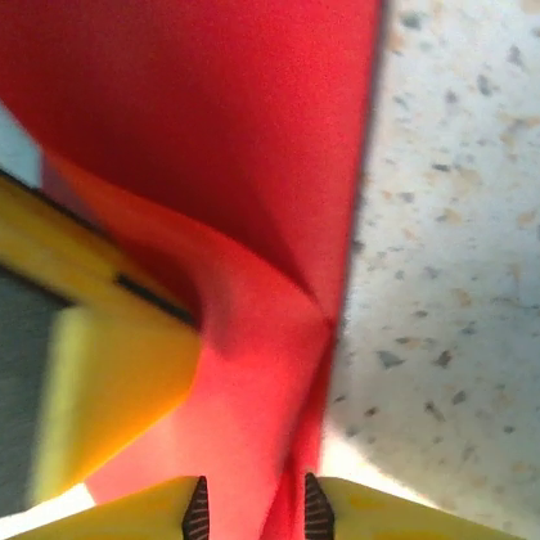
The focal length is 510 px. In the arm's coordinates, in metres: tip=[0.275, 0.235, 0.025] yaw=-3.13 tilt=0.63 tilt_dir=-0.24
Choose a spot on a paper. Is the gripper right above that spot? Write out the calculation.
Paper: at (261, 426)
Where the gripper would land: (306, 454)
Gap right in the image ≈ -0.011 m
Gap up in the image ≈ 0.003 m
Image right, in the arm's axes = (cos(yaw), sin(yaw)) = (cos(-3.13), sin(-3.13)) = (-1.000, -0.012)
Image up, in the arm's axes = (-sin(yaw), cos(yaw)) = (0.012, -1.000)
Move = gap right · image right + gap up · image up = -0.011 · (-1.000, -0.012) + 0.003 · (0.012, -1.000) = (0.011, -0.003) m
Target = tip + move = (0.275, 0.235) + (0.011, -0.003) = (0.286, 0.232) m
Distance to move = √(0.011² + (-0.003)²) = 0.011 m
Lined up (within 0.02 m)? 0.011 < 0.02, so yes
